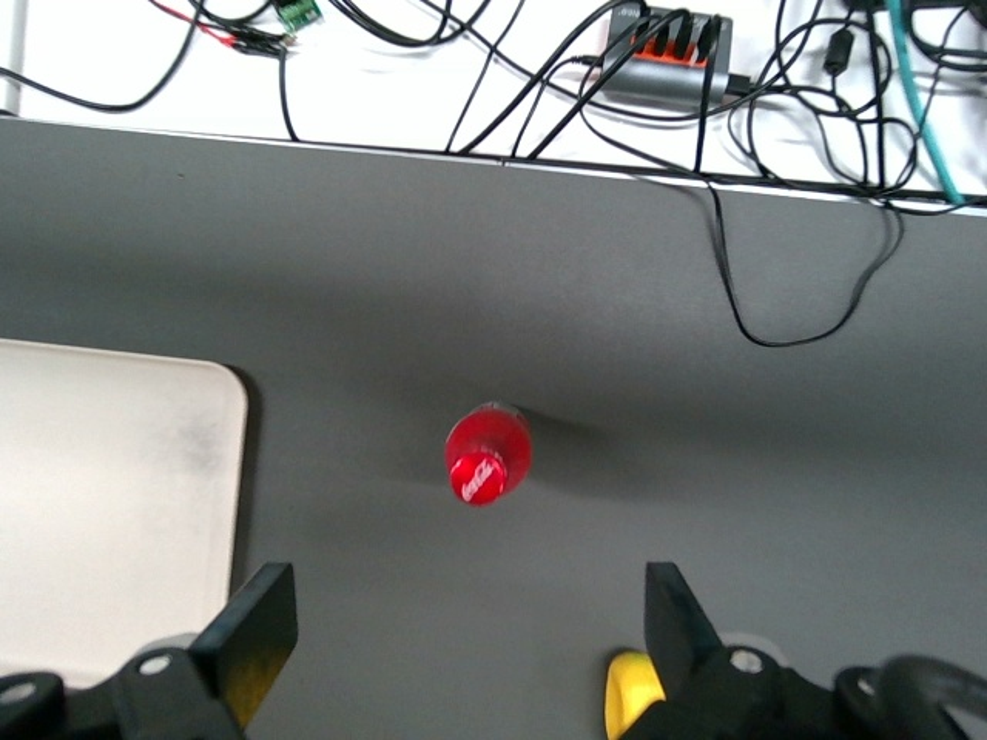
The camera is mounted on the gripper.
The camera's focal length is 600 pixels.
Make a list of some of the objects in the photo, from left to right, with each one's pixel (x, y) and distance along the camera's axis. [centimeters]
1. white tray: [119, 472], 46.9 cm
2. red bottle: [489, 450], 28.5 cm
3. black cable: [714, 26], 43.8 cm

